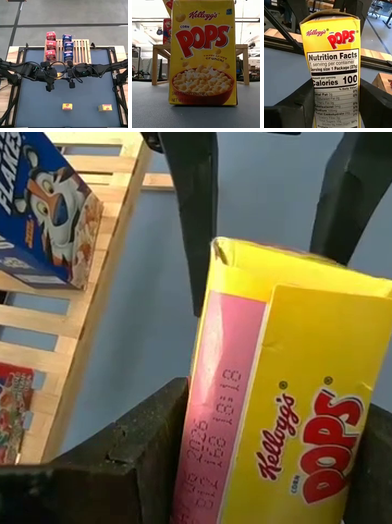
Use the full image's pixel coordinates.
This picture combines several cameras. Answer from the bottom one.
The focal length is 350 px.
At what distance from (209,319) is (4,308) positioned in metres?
0.247

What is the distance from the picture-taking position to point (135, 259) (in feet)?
1.509

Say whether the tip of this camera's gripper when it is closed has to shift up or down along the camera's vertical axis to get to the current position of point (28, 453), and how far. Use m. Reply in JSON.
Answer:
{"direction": "down", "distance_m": 0.062}

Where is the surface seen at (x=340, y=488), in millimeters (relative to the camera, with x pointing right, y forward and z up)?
(32, 75, -35)

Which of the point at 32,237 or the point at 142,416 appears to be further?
the point at 32,237

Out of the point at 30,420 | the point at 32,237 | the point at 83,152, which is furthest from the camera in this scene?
the point at 83,152

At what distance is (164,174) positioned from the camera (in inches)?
18.71

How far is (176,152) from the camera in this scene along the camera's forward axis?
105 millimetres

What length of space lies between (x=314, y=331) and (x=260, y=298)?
12mm

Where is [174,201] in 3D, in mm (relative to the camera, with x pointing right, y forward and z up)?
(-27, 468, 167)

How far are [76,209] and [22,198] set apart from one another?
4.9 centimetres

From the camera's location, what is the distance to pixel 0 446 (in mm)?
221

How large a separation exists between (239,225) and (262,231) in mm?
32

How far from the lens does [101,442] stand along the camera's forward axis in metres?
0.067

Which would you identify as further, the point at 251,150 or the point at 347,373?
the point at 251,150

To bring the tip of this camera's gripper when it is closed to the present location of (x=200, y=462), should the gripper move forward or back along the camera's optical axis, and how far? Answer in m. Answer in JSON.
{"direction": "back", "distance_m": 0.034}

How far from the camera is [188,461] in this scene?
0.077 m

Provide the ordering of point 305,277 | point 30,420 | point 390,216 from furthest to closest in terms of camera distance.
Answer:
point 390,216 → point 30,420 → point 305,277

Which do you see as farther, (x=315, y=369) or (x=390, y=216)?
(x=390, y=216)

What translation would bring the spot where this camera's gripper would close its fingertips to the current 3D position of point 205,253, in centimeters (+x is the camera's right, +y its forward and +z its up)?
(-1.4, 0.5, 4.4)

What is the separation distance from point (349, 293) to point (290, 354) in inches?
0.64

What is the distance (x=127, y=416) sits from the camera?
0.078 metres

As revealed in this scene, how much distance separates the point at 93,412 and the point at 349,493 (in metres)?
0.375

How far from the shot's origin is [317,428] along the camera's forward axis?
0.232 feet

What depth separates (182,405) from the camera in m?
0.092

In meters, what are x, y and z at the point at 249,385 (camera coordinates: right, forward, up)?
(0.011, 0.070, -0.011)

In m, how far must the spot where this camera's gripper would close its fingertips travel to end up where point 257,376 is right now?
0.041
